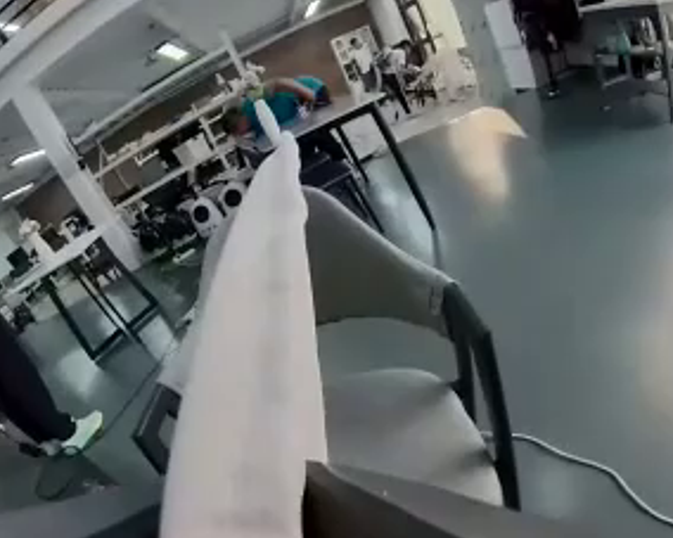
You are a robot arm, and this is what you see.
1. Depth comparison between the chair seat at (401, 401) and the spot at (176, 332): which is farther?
the spot at (176, 332)
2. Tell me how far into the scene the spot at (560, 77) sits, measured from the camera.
3.17 m
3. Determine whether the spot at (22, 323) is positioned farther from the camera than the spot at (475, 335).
yep
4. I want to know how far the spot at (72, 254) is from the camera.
1.84 m
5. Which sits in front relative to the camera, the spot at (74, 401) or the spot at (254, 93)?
the spot at (254, 93)
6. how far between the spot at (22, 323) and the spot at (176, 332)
5.03 m
